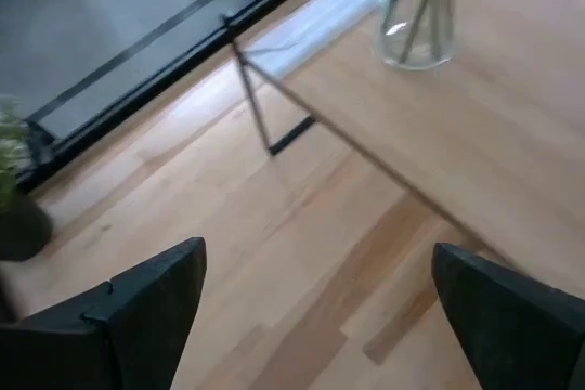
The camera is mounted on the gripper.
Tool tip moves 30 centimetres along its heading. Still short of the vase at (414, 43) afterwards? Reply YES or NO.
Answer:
NO.
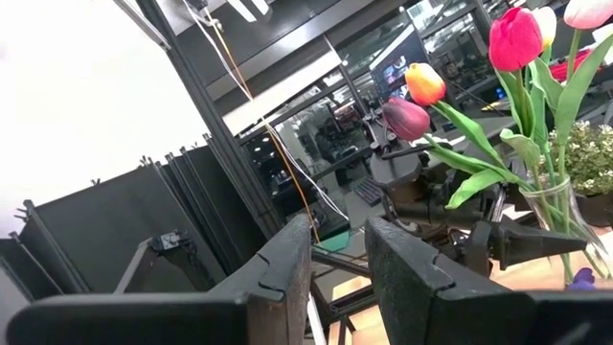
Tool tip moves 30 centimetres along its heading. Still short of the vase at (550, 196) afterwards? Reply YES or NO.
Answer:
NO.
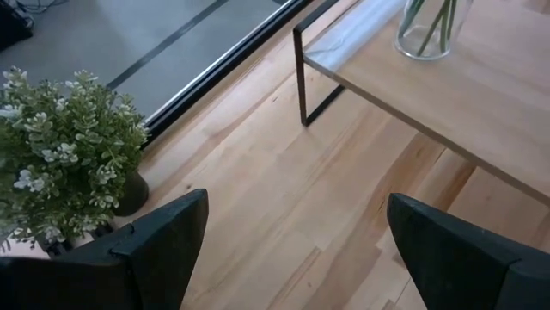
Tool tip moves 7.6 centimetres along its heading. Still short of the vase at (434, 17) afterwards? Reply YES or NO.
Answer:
YES.
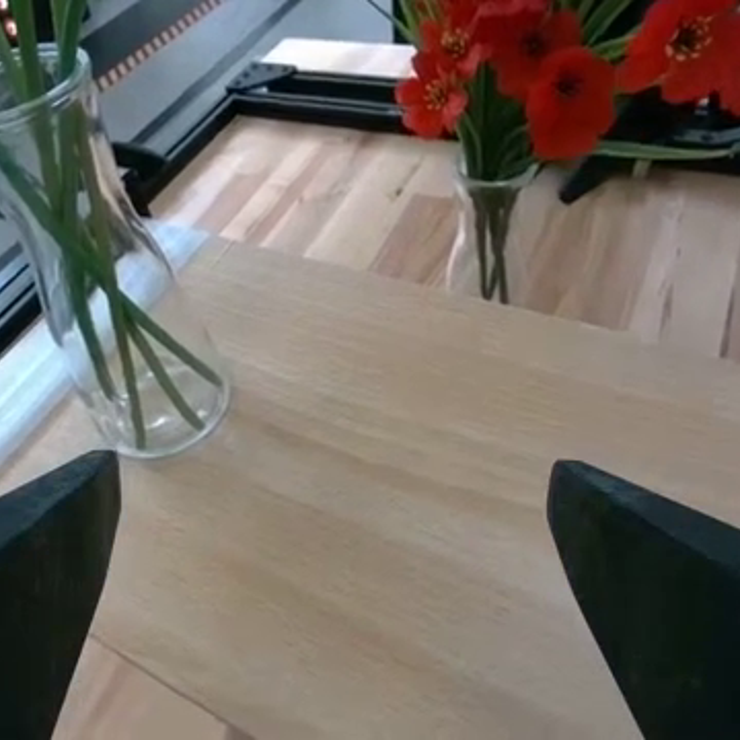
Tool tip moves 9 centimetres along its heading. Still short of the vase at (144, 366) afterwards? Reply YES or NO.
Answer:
YES.
